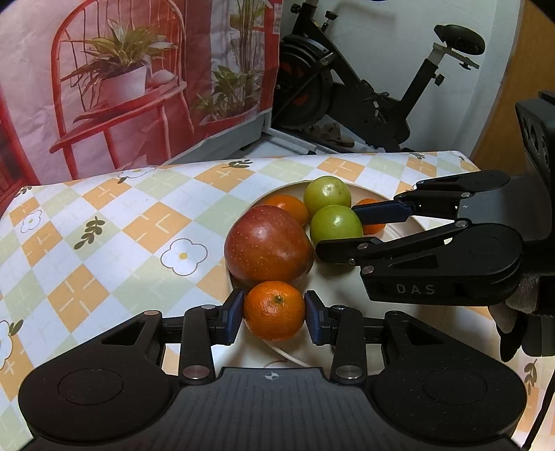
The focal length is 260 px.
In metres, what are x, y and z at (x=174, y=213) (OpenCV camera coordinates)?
(-0.103, -0.022, 0.261)

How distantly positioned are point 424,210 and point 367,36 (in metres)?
1.30

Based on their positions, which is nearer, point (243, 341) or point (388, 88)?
point (243, 341)

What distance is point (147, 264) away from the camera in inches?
8.48

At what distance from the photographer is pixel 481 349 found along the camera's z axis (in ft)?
0.56

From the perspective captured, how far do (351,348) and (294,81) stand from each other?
125.4 centimetres

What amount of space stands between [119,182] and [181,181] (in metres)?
0.09

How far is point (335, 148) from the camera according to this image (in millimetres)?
1250

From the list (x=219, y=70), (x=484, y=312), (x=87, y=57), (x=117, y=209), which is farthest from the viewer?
(x=219, y=70)

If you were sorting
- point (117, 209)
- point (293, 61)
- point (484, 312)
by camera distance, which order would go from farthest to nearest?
point (293, 61), point (117, 209), point (484, 312)

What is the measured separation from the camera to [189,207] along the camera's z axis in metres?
0.27

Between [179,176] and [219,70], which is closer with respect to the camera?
[179,176]

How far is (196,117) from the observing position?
0.81 meters

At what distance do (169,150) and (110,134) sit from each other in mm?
241

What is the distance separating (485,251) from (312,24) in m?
1.20

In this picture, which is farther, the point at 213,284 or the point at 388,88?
the point at 388,88

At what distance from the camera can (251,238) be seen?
0.538 ft

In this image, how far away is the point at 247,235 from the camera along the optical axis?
0.544 ft

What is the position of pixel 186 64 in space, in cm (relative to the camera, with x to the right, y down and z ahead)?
(-26.5, -52.4, 64.1)

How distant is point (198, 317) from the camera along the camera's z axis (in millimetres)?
96

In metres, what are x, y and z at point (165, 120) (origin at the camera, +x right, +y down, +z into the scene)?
(-0.329, -0.354, 0.702)

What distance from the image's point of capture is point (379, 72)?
1.05 metres

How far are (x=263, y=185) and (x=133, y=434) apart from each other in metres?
0.29
